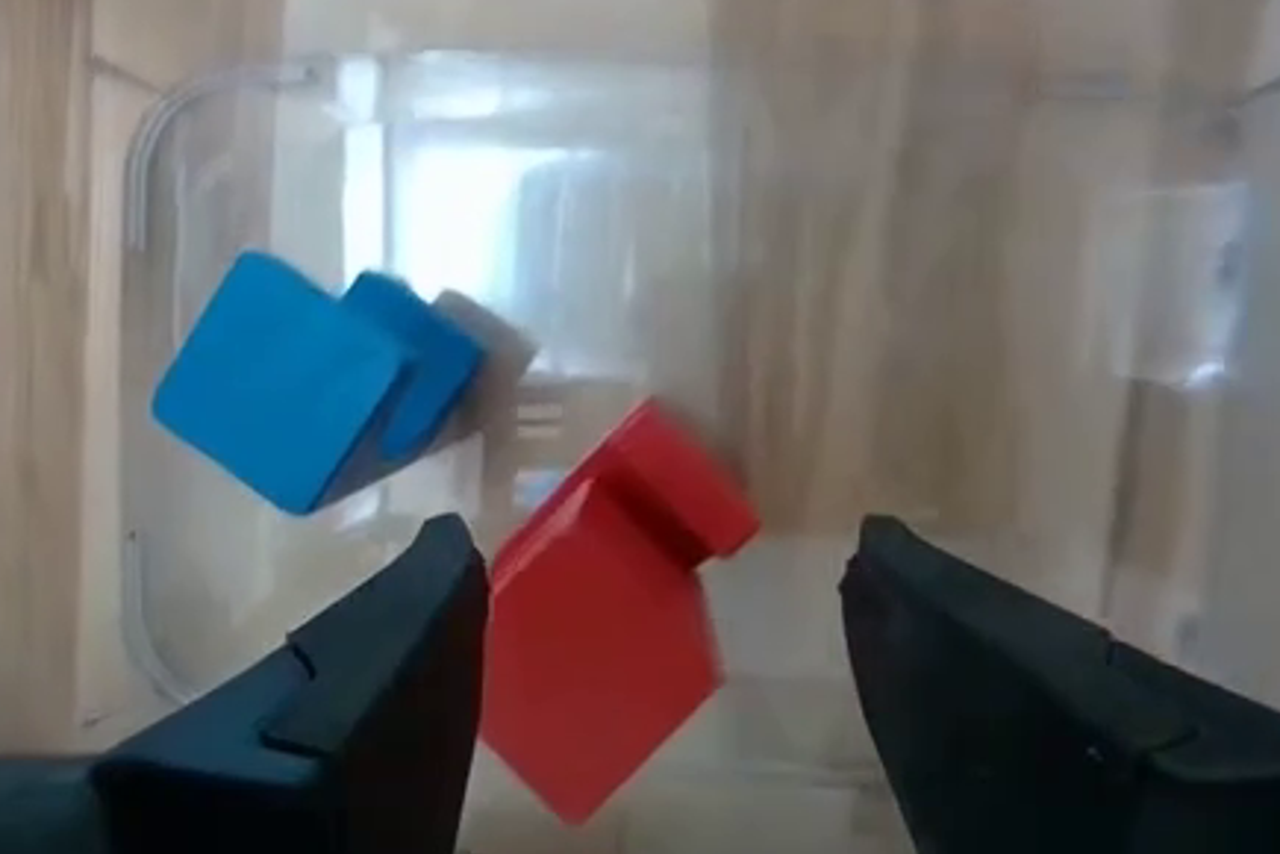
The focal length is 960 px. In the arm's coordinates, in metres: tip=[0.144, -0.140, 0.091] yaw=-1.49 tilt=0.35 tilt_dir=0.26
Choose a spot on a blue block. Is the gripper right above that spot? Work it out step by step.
Blue block: at (316, 393)
Spot straight below the gripper: (655, 510)
Gap right in the image: about -0.049 m
Gap up in the image: about 0.021 m
Image right, in the arm's axes = (cos(yaw), sin(yaw)) = (cos(-1.49), sin(-1.49)) = (0.081, -0.997)
Image up, in the arm's axes = (-sin(yaw), cos(yaw)) = (0.997, 0.081)
Move = gap right * image right + gap up * image up = -0.049 * (0.081, -0.997) + 0.021 * (0.997, 0.081) = (0.017, 0.051) m
New position = tip + move = (0.144, -0.140) + (0.017, 0.051) = (0.161, -0.089) m
Distance to move = sqrt(0.017^2 + 0.051^2) = 0.054 m
Lined up (within 0.02 m)? 0.054 >= 0.02, so no
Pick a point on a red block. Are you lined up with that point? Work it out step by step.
Red block: at (610, 613)
Spot straight below the gripper: (655, 510)
Gap right in the image: about -0.007 m
Gap up in the image: about -0.014 m
Image right, in the arm's axes = (cos(yaw), sin(yaw)) = (cos(-1.49), sin(-1.49)) = (0.081, -0.997)
Image up, in the arm's axes = (-sin(yaw), cos(yaw)) = (0.997, 0.081)
Move = gap right * image right + gap up * image up = -0.007 * (0.081, -0.997) + (-0.014) * (0.997, 0.081) = (-0.015, 0.006) m
New position = tip + move = (0.144, -0.140) + (-0.015, 0.006) = (0.129, -0.134) m
Distance to move = sqrt((-0.015)^2 + 0.006^2) = 0.016 m
Lined up (within 0.02 m)? 0.016 < 0.02, so yes
